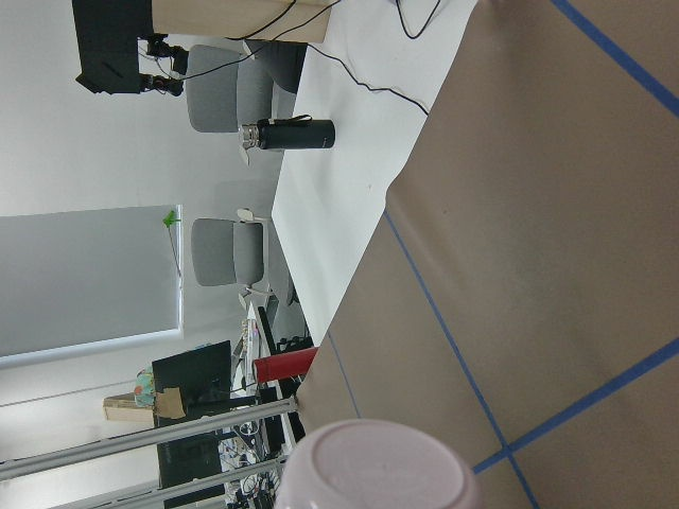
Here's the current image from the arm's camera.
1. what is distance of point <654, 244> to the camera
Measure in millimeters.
Looks like 401 mm.
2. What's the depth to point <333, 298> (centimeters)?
Estimated at 132.9 cm.
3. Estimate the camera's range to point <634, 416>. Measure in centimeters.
It's roughly 43.4 cm from the lens.
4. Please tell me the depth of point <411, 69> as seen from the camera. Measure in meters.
I'd say 0.877 m.
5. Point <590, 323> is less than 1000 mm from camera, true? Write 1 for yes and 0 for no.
1
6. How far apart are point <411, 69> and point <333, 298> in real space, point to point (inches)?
About 25.8 in, straight-line.
